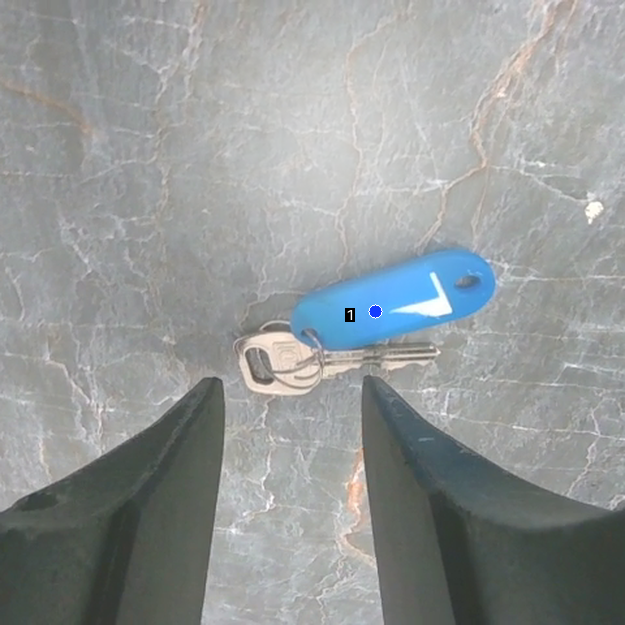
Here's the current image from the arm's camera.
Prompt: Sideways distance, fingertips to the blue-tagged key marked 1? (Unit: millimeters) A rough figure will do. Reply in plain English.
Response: The left/right gap between the gripper fingers and the blue-tagged key marked 1 measures 20 millimeters to the right.

